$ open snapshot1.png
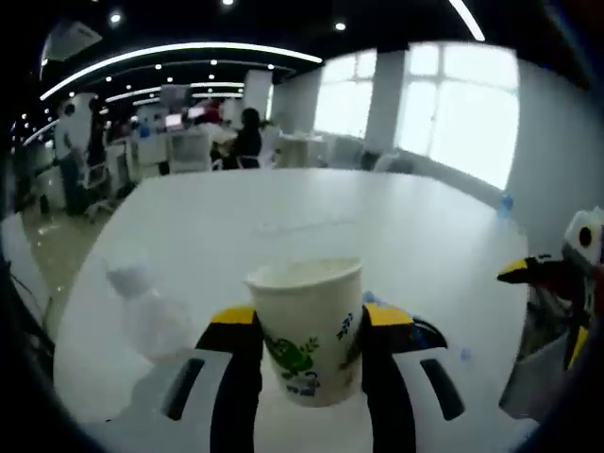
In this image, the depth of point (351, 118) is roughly 131in.
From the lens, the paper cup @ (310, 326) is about 3in away.
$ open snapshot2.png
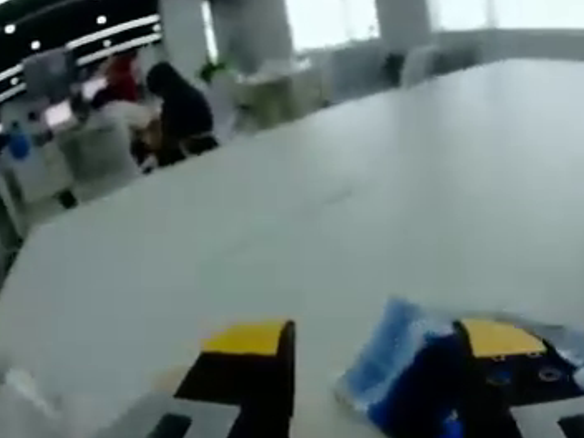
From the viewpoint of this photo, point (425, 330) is 10in away.
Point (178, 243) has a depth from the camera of 21in.
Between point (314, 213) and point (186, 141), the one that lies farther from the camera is point (186, 141).
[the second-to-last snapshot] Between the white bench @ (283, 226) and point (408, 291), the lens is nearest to point (408, 291).
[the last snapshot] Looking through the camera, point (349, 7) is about 125in away.
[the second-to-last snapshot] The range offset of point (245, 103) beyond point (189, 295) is 167in.
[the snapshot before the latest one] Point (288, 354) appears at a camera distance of 3in.
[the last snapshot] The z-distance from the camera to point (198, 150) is 94in.
